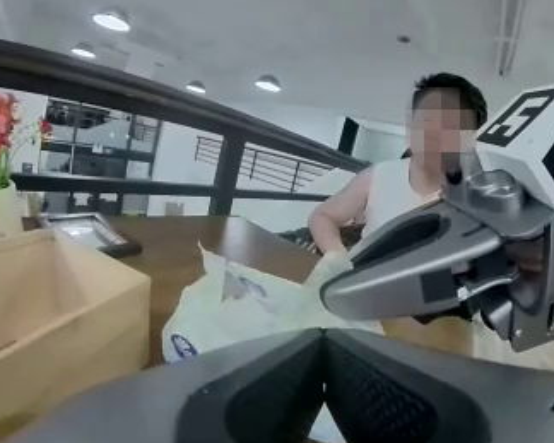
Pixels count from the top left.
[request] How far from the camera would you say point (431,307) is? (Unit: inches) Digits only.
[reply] 4.5
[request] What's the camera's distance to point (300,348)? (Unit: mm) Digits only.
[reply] 97
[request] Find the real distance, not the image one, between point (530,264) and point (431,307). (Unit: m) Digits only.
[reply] 0.071
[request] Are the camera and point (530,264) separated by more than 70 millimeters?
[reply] yes
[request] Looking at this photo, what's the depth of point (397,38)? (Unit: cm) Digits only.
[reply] 306.8
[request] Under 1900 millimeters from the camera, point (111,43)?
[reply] no
